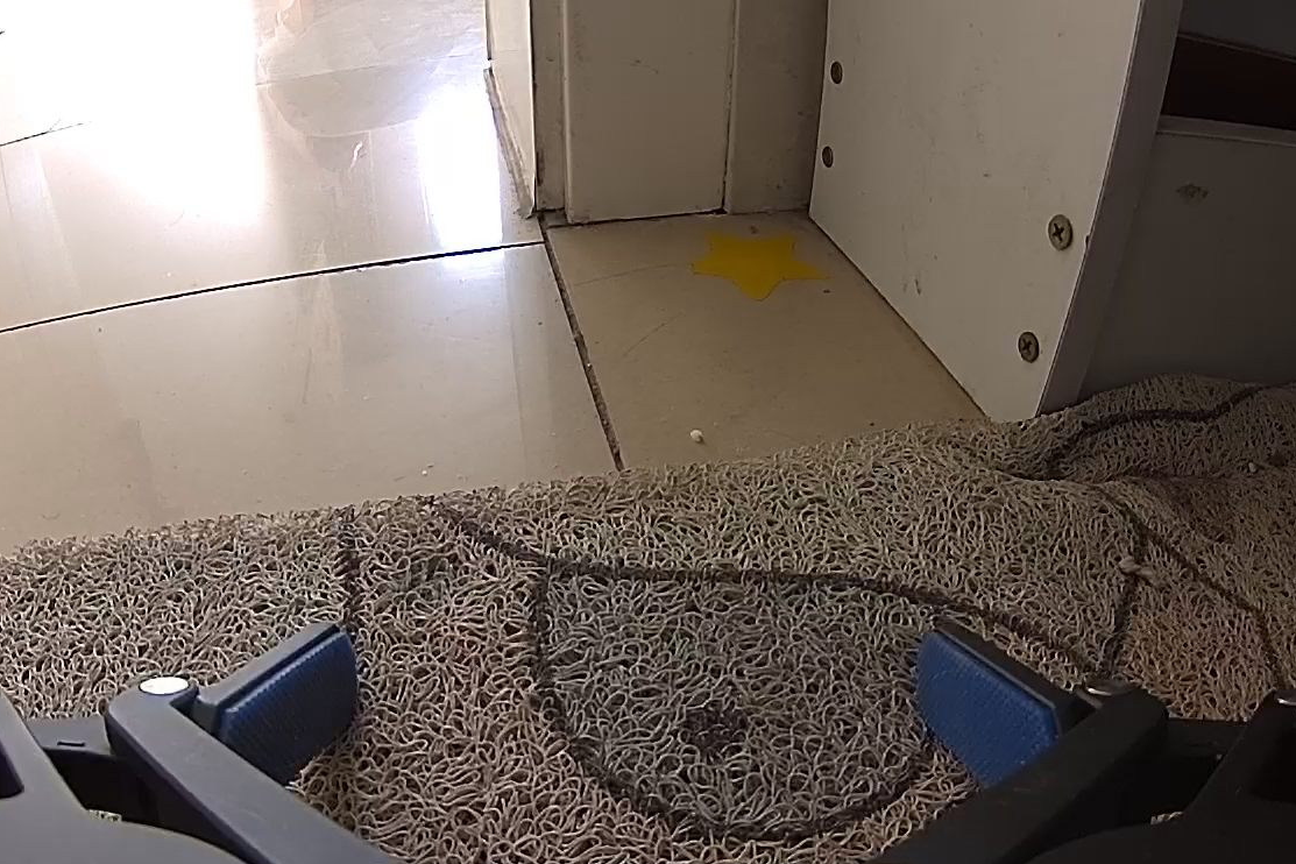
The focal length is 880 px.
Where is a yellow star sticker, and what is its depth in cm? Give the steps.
Pixel: (755, 262)
Opposite edges: (693, 265), (818, 269)
Apparent span = sqrt((818 - 693)**2 + (269 - 265)**2) = 125 px
Real span ~ 4.2 cm
Depth = focal length * real span / apparent span = 880 * 4.2 / 125 = 29.6 cm
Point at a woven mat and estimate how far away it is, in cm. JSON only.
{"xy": [745, 559], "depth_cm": 17.7}
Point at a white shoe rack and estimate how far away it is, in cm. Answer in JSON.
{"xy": [981, 36], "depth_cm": 19.4}
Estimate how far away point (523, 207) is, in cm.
32.3
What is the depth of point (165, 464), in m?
0.206
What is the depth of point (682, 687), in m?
0.152
